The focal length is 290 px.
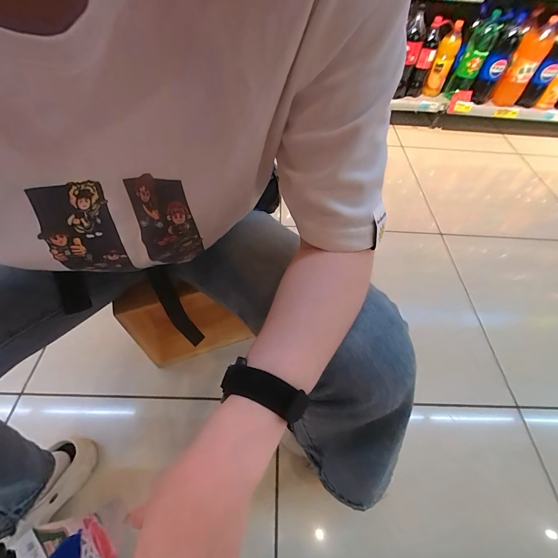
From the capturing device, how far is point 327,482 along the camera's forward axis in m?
0.452

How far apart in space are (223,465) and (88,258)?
19.5 cm

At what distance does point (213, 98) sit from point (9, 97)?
113 millimetres

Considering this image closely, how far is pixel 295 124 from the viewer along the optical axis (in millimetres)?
205

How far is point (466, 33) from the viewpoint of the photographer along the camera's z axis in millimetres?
1134

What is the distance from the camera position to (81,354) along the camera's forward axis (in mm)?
684

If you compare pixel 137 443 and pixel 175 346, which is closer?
pixel 137 443

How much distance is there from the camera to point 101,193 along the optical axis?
21.9cm

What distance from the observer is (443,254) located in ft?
3.508

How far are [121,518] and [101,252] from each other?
59.9cm

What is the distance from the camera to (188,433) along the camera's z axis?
2.133 feet

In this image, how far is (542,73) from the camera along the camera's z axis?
1138 millimetres

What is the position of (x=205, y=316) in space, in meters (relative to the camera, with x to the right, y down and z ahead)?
(-0.194, 0.098, 0.757)

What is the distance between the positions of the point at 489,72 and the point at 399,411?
1.507 m

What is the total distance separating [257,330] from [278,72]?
0.828ft

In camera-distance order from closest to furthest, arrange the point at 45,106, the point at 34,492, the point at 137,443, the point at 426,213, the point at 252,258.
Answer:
the point at 45,106 → the point at 252,258 → the point at 34,492 → the point at 137,443 → the point at 426,213

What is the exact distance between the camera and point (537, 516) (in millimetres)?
587

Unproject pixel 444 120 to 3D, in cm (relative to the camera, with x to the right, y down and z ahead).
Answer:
(78.6, -75.7, 136.1)

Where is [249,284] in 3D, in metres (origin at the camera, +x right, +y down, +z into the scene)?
(-0.037, 0.006, 0.354)

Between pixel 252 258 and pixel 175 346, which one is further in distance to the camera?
pixel 175 346

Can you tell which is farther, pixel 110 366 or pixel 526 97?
pixel 526 97

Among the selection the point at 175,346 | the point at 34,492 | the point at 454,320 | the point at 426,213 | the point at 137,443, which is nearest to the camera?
the point at 34,492

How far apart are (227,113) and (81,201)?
0.131 meters
